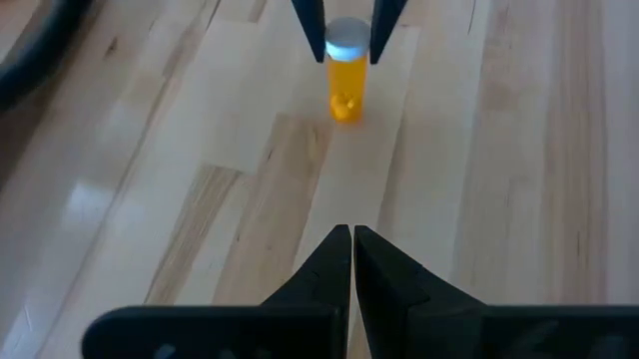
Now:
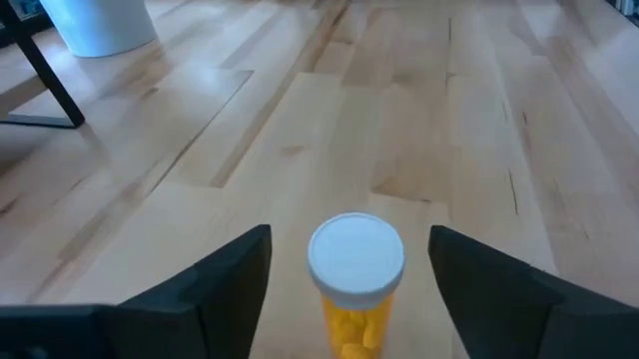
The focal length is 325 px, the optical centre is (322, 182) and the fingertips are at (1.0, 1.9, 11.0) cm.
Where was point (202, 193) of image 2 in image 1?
[243, 28]
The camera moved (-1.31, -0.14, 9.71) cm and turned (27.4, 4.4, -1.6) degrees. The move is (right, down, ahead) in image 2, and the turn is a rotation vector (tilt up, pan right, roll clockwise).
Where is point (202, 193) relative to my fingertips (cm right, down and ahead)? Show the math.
Match in image 1: (243, 28)
Lens distortion: small
Corrected for the turn = (243, 28) rotated by (-27.4, -4.4, 1.6) degrees = (227, 190)
Disparity in x = 227 - 202 = 25 px
Pixels from centre = 227 - 322 = -95 px
Depth = (focal length × move right - pixels from centre × move ahead) / disparity = (325 × (-1.31) - (-95) × 9.71) / 25 = (-425.75 - (-922.45)) / 25 = 496.7 / 25 = 19.9 cm
Right of the camera = (x - centre x) × depth / focal length = (202 - 322) × 19.9 / 325 = -7.3 cm
Down from the camera = (y - centre y) × depth / focal length = (193 - 182) × 19.9 / 325 = 0.7 cm
Offset = (right, down, depth) - fingertips = (-7.3, 0.7, 19.9) - (1.0, 1.9, 11.0) = (-8.3, -1.2, 8.9) cm
Between the fingers? no
